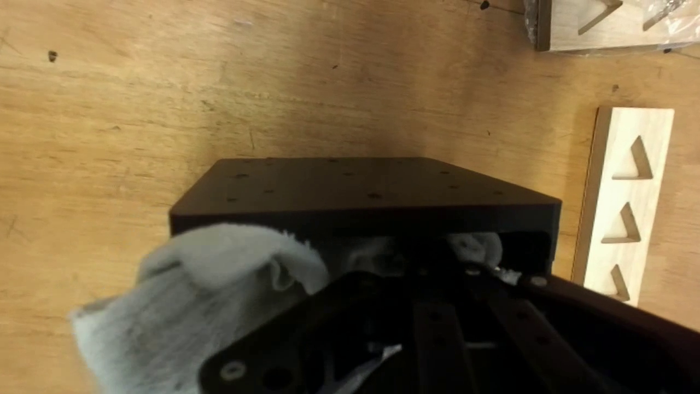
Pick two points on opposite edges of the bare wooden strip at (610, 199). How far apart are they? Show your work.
True span ≈ 5.7 cm
Edges: (585, 195), (656, 208)
Span in the image = √((656 - 585)² + (208 - 195)²) = 72 px
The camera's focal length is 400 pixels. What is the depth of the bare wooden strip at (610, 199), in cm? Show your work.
Depth = focal length × true span / span in the image = 400 × 5.7 / 72 = 31.7 cm
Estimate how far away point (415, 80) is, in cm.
25.8
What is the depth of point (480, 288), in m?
0.117
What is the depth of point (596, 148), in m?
0.290
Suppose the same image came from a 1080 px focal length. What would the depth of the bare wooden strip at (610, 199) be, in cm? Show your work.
Depth = focal length × true span / span in the image = 1080 × 5.7 / 72 = 85.5 cm
